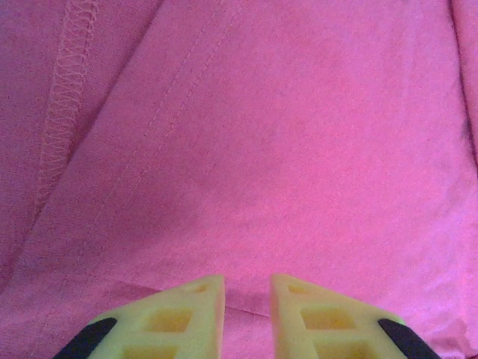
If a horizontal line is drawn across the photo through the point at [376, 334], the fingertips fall above it.
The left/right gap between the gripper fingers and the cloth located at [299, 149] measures 2.3 cm right.
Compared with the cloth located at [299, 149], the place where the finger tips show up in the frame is lower.
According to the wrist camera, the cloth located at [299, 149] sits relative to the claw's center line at 2.8 cm up.
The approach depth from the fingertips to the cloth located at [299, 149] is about 5.4 cm.
